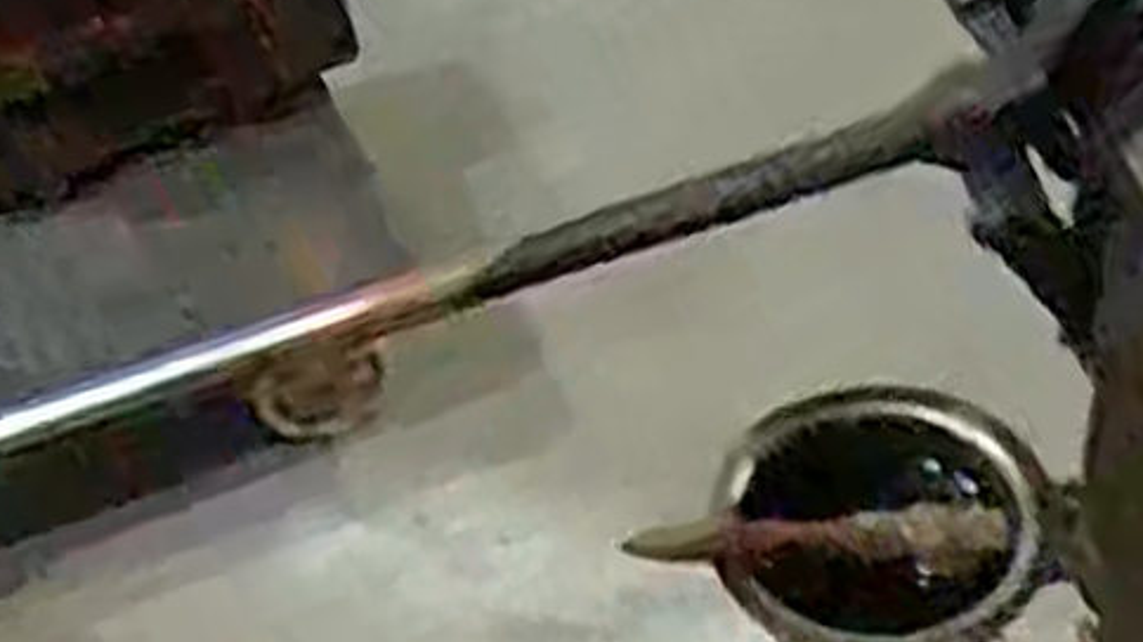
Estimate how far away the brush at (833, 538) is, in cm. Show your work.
Edge pixels: (622, 541), (1013, 538)
Actual size across the view ≈ 15.2 cm
Size in pixels = √((1013 - 622)² + (541 - 538)²) = 391 px
Focal length ≈ 1830 px
Depth = focal length × actual size / size in pixels = 1830 × 15.2 / 391 = 71.1 cm
